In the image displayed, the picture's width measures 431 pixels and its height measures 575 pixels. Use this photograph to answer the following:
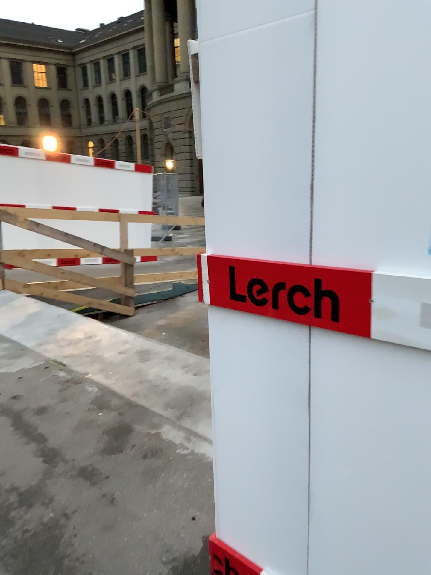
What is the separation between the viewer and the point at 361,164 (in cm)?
98

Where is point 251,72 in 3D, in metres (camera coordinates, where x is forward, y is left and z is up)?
(1.14, -0.09, 0.50)

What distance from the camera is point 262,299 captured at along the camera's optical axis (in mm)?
1231

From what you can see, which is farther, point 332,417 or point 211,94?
point 211,94

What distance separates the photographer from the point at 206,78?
1.25 m

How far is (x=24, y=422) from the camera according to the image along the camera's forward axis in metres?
2.69

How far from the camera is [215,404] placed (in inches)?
58.3

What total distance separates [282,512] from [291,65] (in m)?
1.18

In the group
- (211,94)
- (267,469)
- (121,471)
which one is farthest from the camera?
(121,471)

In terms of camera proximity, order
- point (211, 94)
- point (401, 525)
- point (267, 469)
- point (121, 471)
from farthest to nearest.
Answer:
1. point (121, 471)
2. point (267, 469)
3. point (211, 94)
4. point (401, 525)

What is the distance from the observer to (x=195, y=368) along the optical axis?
3.27 metres

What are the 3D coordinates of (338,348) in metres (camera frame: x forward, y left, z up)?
(1.12, -0.29, -0.16)

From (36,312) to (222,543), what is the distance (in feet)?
11.9

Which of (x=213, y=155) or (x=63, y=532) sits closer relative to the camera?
(x=213, y=155)

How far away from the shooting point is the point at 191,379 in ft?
10.2

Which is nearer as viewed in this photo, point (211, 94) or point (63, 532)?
point (211, 94)

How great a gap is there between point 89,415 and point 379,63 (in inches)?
93.2

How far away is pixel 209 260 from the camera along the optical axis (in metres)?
1.38

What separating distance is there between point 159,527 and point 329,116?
1606 mm

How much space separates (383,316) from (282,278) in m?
0.26

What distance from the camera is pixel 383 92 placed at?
93cm

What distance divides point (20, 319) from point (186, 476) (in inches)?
115

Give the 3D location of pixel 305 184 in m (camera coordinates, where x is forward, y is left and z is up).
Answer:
(1.09, -0.21, 0.22)
